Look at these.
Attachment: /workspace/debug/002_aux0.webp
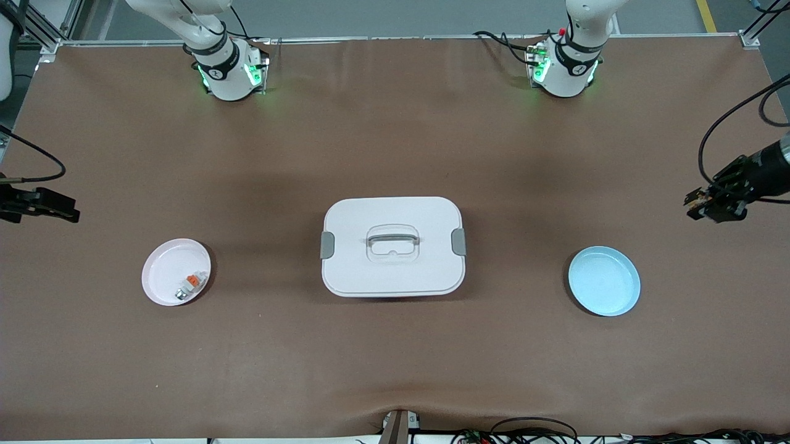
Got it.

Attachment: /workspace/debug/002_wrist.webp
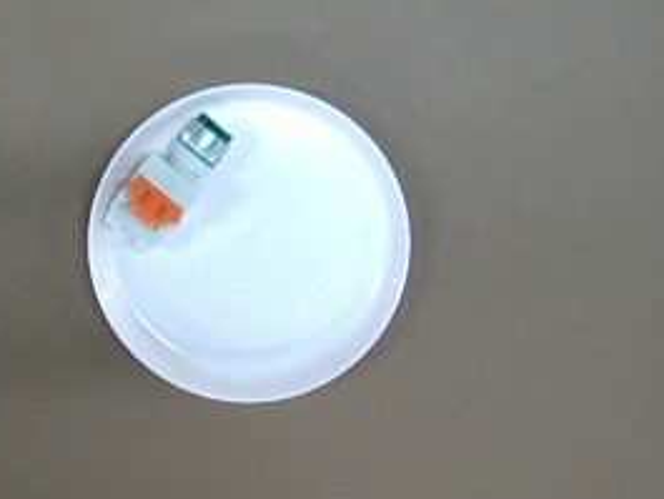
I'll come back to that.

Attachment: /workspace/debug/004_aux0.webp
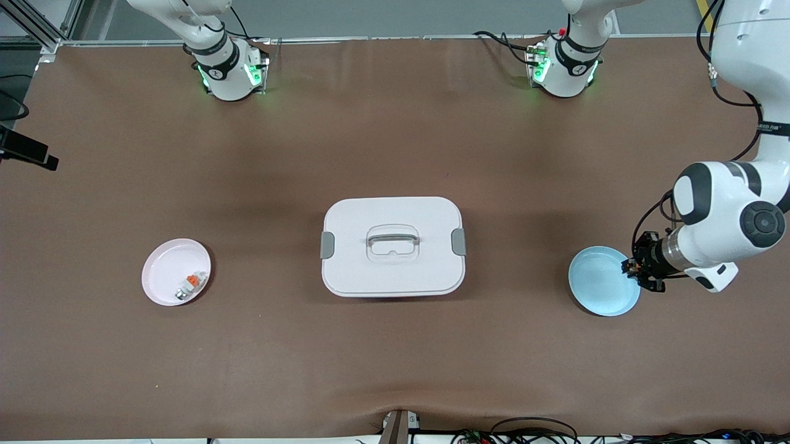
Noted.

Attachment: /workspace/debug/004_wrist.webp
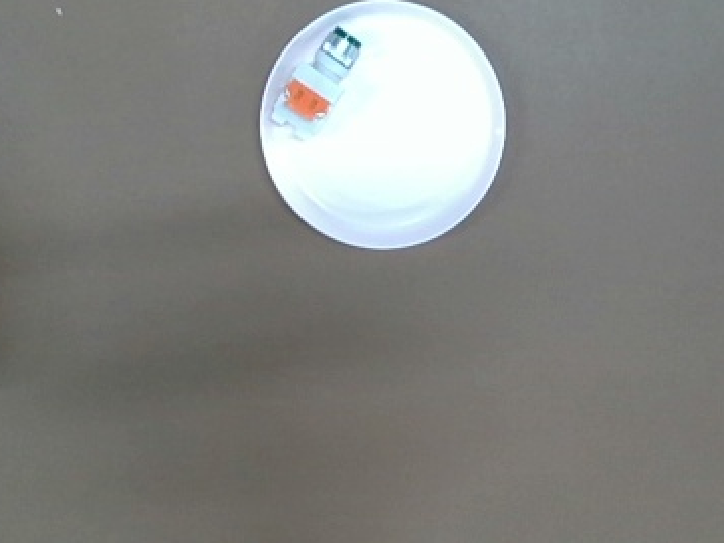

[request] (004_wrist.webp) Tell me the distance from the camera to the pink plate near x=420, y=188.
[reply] Roughly 61 centimeters.
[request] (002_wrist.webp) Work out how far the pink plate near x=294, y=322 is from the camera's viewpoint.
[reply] 58 centimeters.
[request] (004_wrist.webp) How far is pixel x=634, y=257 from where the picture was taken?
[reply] 62 centimeters, roughly.
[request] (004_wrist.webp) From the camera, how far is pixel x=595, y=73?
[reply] About 59 centimeters.
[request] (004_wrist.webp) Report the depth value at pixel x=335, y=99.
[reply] Close to 58 centimeters.
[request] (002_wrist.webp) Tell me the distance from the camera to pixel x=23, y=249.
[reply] Estimated at 56 centimeters.
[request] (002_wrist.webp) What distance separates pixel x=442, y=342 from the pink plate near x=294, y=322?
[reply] Somewhere around 9 centimeters.
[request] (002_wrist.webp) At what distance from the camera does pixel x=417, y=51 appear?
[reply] Its depth is about 56 centimeters.
